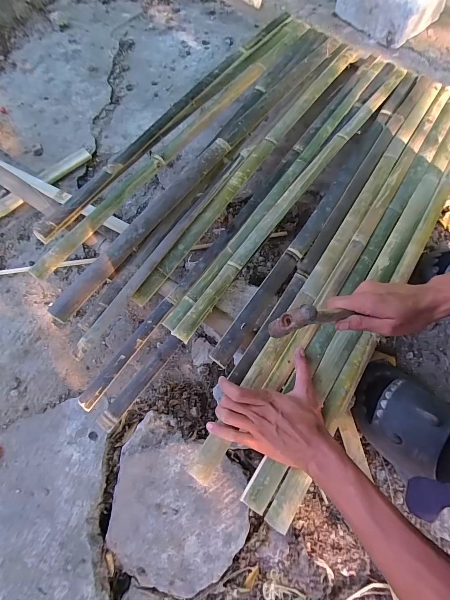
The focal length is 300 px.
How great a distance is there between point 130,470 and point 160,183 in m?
0.576

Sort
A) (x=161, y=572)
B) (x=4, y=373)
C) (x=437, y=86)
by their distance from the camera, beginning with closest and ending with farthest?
(x=161, y=572) → (x=4, y=373) → (x=437, y=86)

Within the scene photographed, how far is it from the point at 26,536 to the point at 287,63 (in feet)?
3.605

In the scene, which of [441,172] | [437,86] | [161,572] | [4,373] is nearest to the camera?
[161,572]

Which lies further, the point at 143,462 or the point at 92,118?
the point at 92,118

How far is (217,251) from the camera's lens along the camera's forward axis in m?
0.546

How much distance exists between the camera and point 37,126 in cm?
77.0

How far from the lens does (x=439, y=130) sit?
0.695 metres

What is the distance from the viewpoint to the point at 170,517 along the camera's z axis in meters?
0.434

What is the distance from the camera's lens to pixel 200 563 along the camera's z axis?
41.6cm

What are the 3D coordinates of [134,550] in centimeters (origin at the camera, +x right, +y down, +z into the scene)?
(-12.8, 35.4, 42.6)

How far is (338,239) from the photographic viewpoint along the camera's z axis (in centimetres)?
56.2

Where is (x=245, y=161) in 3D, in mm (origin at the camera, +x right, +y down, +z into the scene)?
(43, -282, 616)

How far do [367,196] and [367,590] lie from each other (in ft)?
2.132

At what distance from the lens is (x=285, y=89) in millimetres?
705

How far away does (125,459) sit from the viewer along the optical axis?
46.4 centimetres

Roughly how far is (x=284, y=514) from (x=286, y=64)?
3.173ft

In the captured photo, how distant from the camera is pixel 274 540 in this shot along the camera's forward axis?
44.1 cm

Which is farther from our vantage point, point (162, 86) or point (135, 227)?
point (162, 86)

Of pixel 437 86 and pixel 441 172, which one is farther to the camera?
pixel 437 86

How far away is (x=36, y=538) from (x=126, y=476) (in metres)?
0.144

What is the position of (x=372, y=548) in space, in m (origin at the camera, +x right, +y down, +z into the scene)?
(0.154, 0.258, 0.314)

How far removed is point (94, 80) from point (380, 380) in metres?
1.018
